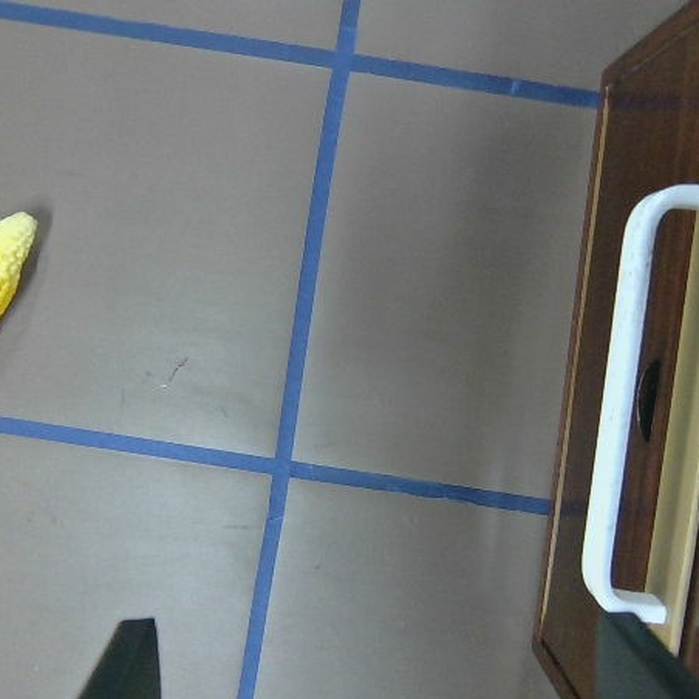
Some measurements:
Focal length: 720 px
**Question:** i need the depth for the handle
Use inches. Format: JSON
**Answer:** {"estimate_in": 11.0}

**Question:** Which way should I jog the tool to line it up with the handle, left or right? Format: JSON
**Answer:** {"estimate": "right"}

